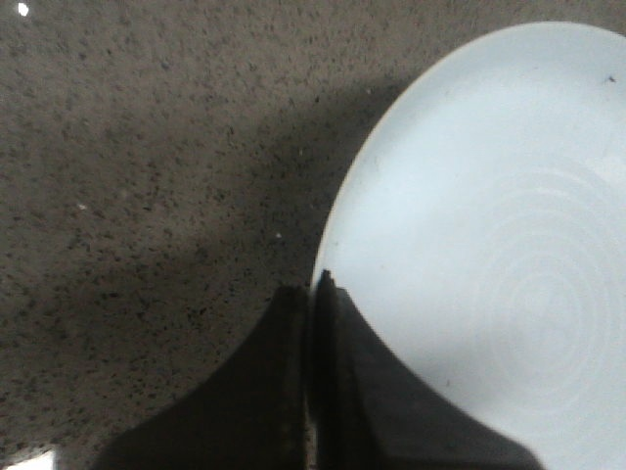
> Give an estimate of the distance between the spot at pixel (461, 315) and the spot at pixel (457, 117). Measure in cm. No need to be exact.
7
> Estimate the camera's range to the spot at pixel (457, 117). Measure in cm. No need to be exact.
17
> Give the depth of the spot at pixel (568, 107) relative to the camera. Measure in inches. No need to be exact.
7
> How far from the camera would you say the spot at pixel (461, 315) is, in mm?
171
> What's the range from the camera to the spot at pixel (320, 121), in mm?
223
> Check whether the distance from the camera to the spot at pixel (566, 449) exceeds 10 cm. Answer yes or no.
Yes
